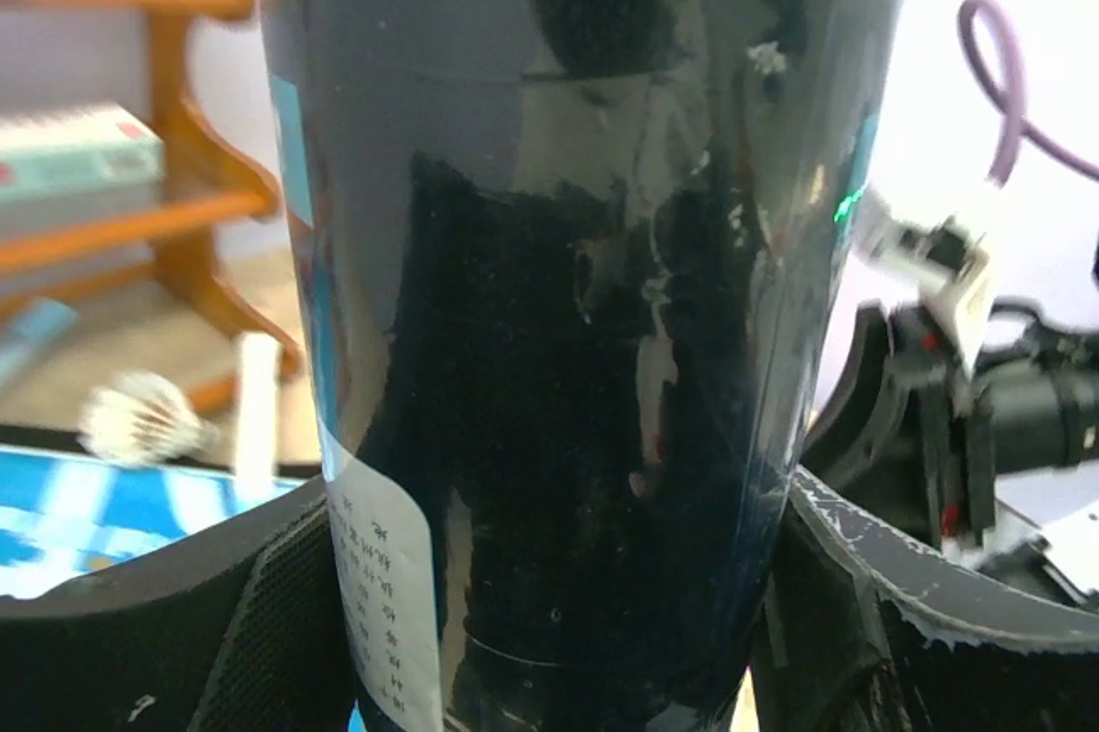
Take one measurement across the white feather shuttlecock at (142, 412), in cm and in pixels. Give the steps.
True span ~ 6.3 cm
Opposite edges: (131, 371), (157, 462)
Span in the image = sqrt((157 - 131)**2 + (462 - 371)**2) = 95 px
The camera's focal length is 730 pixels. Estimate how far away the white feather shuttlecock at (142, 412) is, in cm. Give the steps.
Distance from the camera = focal length * true span / span in the image = 730 * 6.3 / 95 = 48.4 cm
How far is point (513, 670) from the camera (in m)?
0.08
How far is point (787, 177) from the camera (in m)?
0.07
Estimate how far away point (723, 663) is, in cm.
9.8
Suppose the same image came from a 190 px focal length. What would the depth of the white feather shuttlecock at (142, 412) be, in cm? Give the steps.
Distance from the camera = focal length * true span / span in the image = 190 * 6.3 / 95 = 12.6 cm
